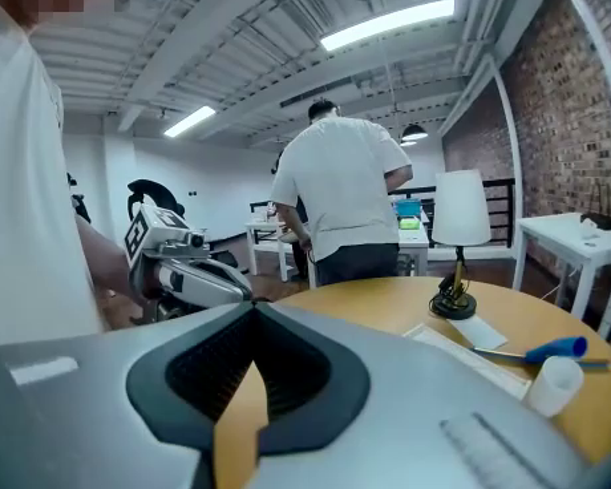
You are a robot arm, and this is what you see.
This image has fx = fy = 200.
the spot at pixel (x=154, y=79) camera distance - 1.63 m
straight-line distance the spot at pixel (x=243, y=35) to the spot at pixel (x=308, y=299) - 3.08 m
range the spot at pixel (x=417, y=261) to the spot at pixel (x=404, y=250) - 0.11 m
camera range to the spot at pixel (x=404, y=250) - 1.24 m
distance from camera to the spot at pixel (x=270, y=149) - 5.32 m
